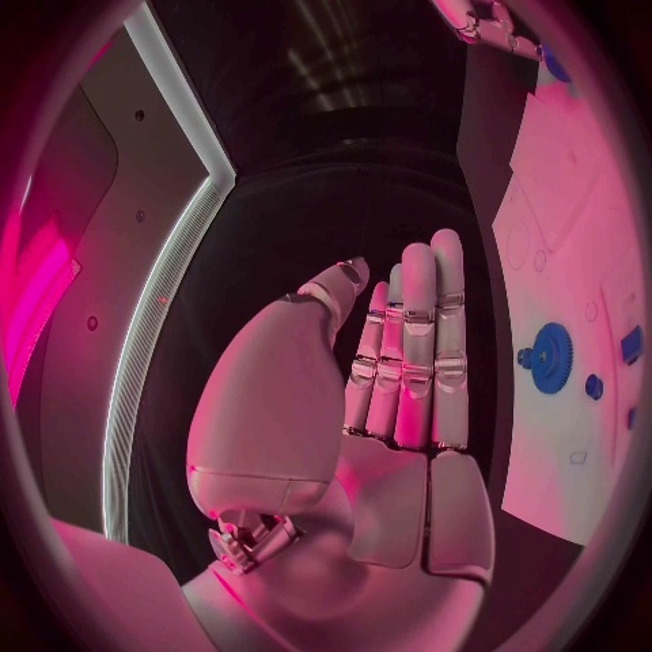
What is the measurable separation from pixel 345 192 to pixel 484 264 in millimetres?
457

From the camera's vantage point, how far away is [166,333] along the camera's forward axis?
0.782m

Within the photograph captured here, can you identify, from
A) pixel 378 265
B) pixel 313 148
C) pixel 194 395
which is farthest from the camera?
pixel 313 148

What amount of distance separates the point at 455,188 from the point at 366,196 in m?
0.286

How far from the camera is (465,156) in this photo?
0.384m

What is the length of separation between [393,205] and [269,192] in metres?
0.612

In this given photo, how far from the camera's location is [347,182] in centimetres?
57.2

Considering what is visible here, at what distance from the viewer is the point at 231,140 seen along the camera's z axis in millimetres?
1038

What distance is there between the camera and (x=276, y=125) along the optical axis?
2.654 feet

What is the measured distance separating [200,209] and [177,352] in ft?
2.682

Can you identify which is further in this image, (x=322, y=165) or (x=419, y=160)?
(x=322, y=165)

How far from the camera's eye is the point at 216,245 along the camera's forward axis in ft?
2.734

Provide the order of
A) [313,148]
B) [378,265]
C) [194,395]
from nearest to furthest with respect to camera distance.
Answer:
1. [378,265]
2. [194,395]
3. [313,148]

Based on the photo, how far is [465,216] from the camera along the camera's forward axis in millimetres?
377

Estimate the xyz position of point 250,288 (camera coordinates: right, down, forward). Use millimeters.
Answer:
(-265, -104, 590)

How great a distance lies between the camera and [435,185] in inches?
17.36

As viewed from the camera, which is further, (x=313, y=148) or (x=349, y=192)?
(x=313, y=148)

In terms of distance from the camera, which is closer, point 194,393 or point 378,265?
point 378,265

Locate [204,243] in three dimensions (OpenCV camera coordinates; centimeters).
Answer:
(-75.0, -40.3, 92.0)

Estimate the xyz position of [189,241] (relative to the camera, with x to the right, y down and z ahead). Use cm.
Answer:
(-88.9, -44.0, 92.7)

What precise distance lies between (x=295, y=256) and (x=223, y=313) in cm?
32.7

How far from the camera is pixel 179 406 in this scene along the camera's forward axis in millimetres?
580

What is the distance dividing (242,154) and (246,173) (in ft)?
0.547
